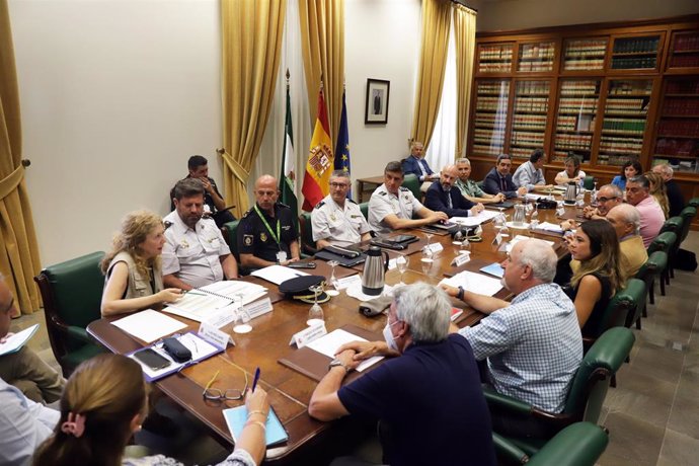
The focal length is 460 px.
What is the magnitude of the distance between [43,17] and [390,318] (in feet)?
11.4

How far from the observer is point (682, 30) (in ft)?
21.9

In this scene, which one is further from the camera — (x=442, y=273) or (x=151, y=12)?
(x=151, y=12)

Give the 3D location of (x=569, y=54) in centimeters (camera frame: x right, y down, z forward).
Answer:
(366, -297, 768)

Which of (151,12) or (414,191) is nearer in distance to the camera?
(151,12)

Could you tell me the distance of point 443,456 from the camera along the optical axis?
4.06 ft

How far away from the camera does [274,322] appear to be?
1955mm

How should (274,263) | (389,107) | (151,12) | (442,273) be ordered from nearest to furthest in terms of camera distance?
(442,273) → (274,263) → (151,12) → (389,107)

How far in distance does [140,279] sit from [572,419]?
1.91 metres

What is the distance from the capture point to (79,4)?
348 cm

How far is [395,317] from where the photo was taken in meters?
1.46

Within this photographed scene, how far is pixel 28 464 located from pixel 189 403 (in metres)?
0.41

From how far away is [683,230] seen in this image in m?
4.43

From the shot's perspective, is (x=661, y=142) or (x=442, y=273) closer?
(x=442, y=273)

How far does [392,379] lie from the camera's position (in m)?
1.26

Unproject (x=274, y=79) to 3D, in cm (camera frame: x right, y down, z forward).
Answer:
(-79, -160, 482)

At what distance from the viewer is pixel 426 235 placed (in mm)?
3518

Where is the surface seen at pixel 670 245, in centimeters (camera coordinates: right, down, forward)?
(245, 10, 354)

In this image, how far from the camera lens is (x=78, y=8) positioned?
348 centimetres

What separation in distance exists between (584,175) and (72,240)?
6426mm

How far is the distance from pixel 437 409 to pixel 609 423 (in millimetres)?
1903

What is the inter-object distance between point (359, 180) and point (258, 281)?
168 inches

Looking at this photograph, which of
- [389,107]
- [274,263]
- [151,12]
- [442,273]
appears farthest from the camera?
[389,107]
